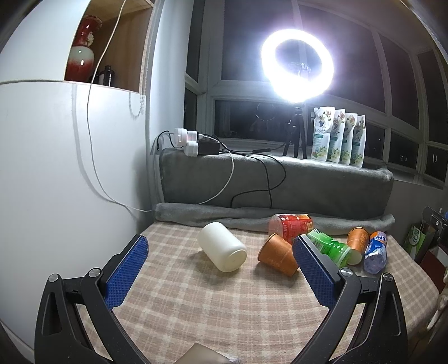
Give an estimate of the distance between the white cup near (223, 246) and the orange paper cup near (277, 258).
109 mm
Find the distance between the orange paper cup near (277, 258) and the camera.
300 mm
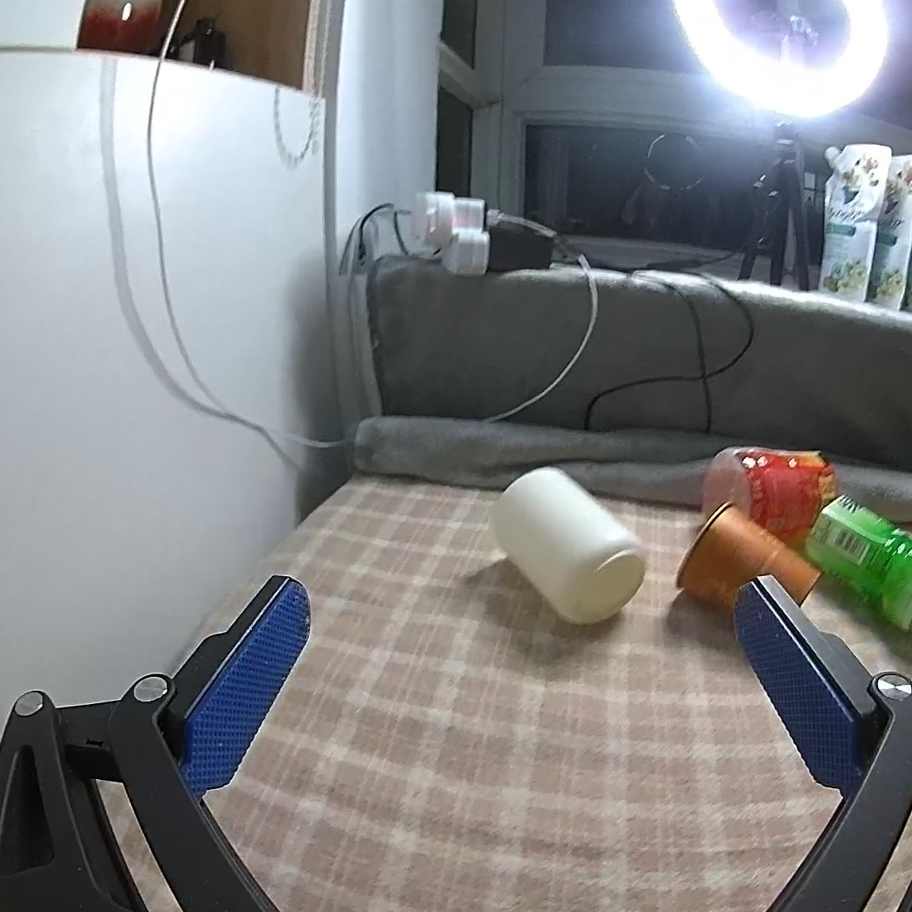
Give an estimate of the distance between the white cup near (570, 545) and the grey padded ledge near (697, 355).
241 mm
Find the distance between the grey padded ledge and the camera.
444 mm
